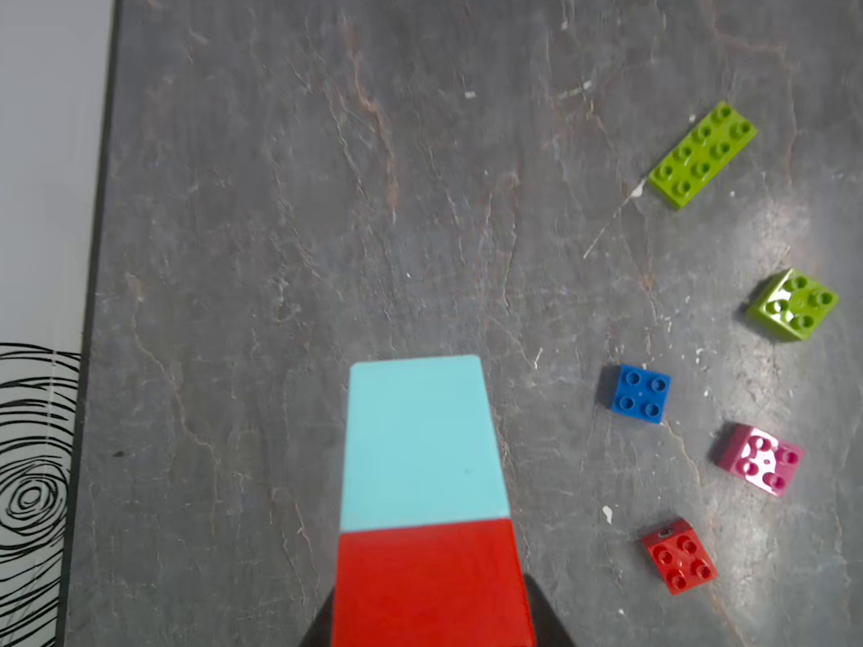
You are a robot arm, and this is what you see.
To tow the small lime green brick at pixel 722,133 further from the centre of the photo, which side of it should the rope be tied to, left or right?
Answer: Right
Sweeping your eyes across this photo in one direction, from which side, right or left, should you start so that the small lime green brick at pixel 722,133 is seen before the light blue block at pixel 423,474?
Answer: Right
Switching sharp focus from the light blue block at pixel 423,474 to the small lime green brick at pixel 722,133, should the focus distance move nearer or farther?
Answer: Farther
